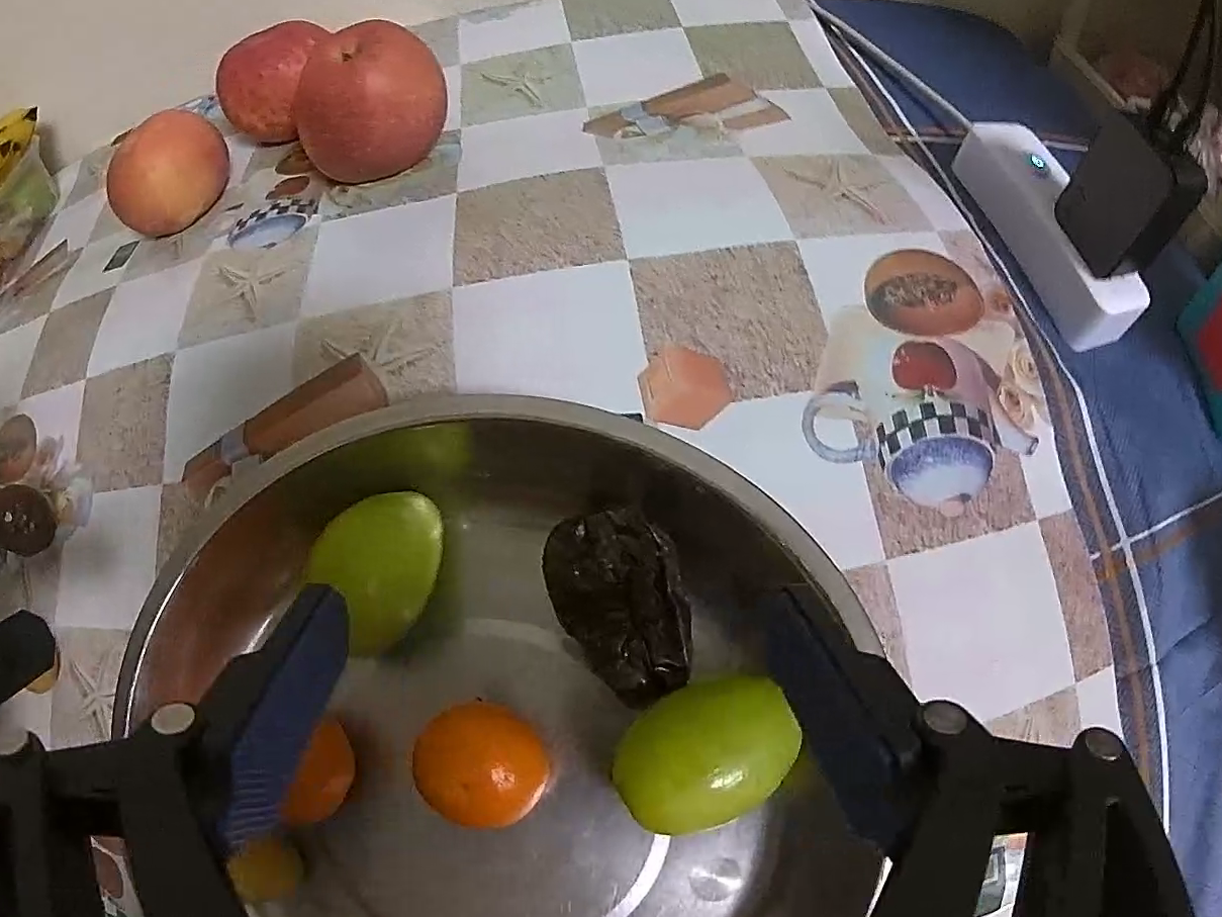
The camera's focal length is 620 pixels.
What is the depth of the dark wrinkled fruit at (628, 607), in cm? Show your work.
True span ≈ 3.4 cm
Opposite edges: (561, 624), (684, 593)
Apparent span = √((684 - 561)² + (624 - 593)²) = 127 px
Distance from the camera = focal length · true span / apparent span = 620 · 3.4 / 127 = 16.6 cm
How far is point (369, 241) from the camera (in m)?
0.26
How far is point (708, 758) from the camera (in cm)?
13.0
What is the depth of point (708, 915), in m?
0.14
